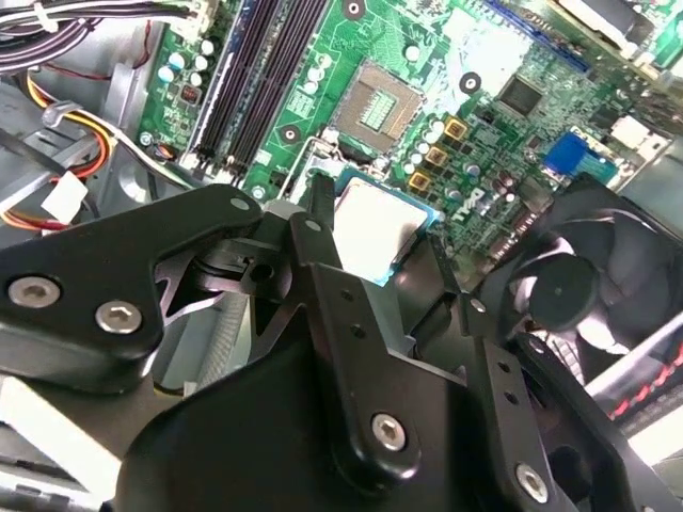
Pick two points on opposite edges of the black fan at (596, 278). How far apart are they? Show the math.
Real span ~ 6.1 cm
Endpoints: (549, 331), (649, 221)
Apparent span = sqrt((649 - 549)**2 + (331 - 221)**2) = 149 px
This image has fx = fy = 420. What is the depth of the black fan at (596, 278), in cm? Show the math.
Distance from the camera = focal length * real span / apparent span = 420 * 6.1 / 149 = 17.2 cm
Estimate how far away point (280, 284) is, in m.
0.110
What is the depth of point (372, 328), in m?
0.083
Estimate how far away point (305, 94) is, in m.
0.237
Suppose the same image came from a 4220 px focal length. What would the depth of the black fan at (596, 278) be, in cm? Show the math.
Distance from the camera = focal length * real span / apparent span = 4220 * 6.1 / 149 = 172.8 cm
